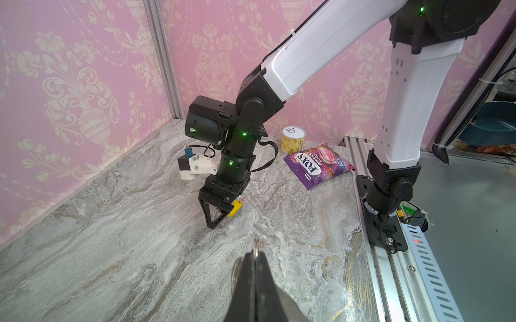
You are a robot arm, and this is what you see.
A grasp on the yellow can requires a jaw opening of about 2.7 in.
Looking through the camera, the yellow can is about 22.7 in away.
